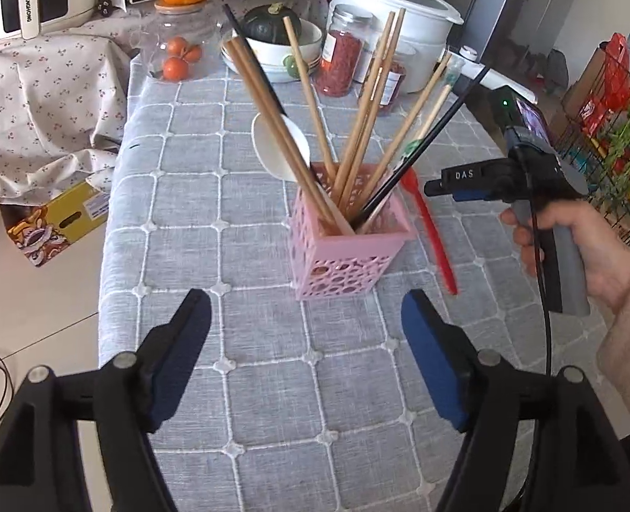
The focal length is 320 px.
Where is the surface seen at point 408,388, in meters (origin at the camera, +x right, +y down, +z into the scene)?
(0.081, 0.118, 0.257)

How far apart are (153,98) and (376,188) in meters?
0.357

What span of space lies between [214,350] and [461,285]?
0.836 feet

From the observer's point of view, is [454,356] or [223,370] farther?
[223,370]

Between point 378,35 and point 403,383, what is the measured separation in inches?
18.12

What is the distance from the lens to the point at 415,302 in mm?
108

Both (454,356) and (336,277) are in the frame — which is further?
(336,277)

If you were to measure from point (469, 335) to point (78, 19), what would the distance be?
28.84 inches

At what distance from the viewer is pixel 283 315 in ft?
0.902

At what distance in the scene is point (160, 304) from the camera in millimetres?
253

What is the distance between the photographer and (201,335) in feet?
0.345

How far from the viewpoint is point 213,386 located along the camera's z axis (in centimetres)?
22.9

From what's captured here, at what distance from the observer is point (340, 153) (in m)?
0.396

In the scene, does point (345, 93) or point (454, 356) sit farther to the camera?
point (345, 93)

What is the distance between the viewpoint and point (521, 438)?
0.234 m

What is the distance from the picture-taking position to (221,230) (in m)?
0.305

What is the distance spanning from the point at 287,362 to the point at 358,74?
43.9 cm

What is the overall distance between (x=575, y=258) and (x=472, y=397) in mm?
212

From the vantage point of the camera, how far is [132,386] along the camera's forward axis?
6.8cm

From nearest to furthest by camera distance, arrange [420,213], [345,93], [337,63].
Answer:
1. [420,213]
2. [337,63]
3. [345,93]

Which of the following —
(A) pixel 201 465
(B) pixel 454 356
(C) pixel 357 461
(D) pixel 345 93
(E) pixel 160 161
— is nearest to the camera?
(B) pixel 454 356

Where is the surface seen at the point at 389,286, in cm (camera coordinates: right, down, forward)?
(7.3, 3.0, 30.9)

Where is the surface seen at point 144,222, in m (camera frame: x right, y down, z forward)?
(-0.169, -0.029, 0.288)
